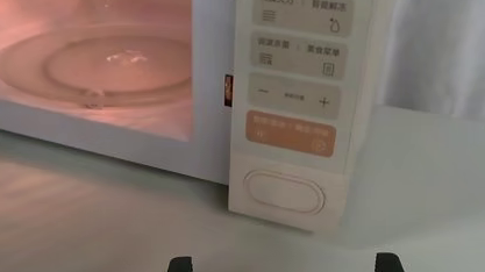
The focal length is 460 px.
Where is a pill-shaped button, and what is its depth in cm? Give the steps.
Location: (284, 194)
Opposite edges: (243, 181), (324, 202)
Size in the image = sqrt((324 - 243)^2 + (202 - 181)^2) = 84 px
Physical size ≈ 5.8 cm
Depth = focal length * physical size / size in the image = 460 * 5.8 / 84 = 31.8 cm
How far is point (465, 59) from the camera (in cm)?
58.7
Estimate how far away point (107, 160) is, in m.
0.403
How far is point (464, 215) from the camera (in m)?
0.375
